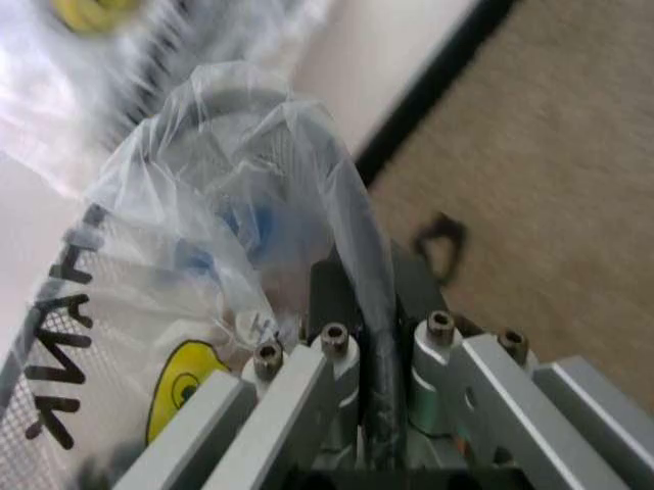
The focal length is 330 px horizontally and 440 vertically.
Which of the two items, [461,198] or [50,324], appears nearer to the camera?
[50,324]

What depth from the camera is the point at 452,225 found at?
38.9 centimetres

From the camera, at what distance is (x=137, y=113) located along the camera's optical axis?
28.8cm

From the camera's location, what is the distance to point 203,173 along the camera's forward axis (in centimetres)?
16.4

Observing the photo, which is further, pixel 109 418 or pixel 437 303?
pixel 109 418

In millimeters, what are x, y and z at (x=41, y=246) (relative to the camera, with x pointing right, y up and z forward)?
(-332, 2, 386)

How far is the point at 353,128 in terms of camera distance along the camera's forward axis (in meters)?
0.420

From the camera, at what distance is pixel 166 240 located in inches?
7.13

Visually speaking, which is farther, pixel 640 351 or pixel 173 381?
pixel 640 351

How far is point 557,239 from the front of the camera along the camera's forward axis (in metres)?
0.311

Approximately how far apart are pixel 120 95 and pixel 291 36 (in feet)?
0.517

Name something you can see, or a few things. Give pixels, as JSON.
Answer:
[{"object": "bag", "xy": [204, 234]}]

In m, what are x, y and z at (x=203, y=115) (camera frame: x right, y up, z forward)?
(-0.055, 0.046, 0.152)

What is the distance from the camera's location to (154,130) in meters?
0.164

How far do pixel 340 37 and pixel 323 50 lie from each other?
0.071ft

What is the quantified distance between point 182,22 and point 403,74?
0.822 feet

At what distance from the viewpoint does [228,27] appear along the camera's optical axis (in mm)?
297

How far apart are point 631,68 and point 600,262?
0.148 meters
